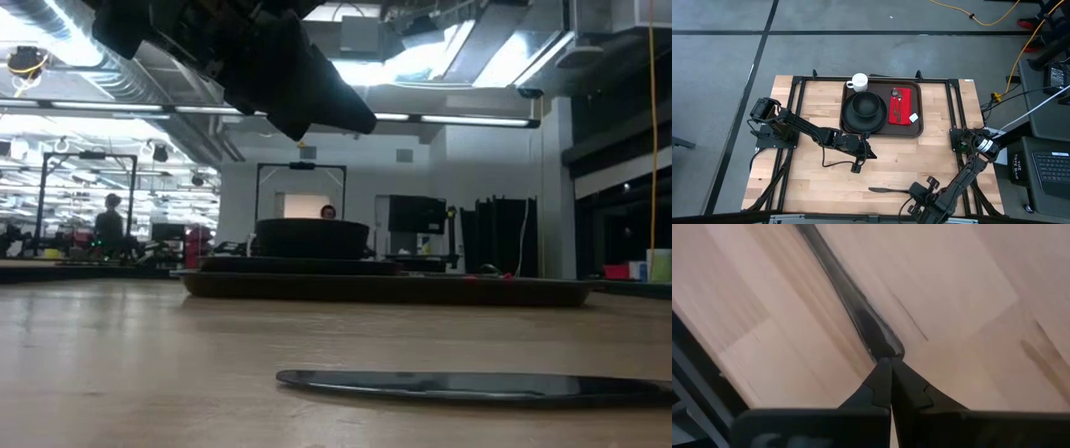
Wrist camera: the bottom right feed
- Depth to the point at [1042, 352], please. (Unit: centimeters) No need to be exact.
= 13
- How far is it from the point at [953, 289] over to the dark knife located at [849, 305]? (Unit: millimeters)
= 68
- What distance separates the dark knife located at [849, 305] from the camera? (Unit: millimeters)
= 128
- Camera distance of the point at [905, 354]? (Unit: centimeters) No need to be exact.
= 13
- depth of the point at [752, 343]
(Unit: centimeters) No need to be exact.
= 13
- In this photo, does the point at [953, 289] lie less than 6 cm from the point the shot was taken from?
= no
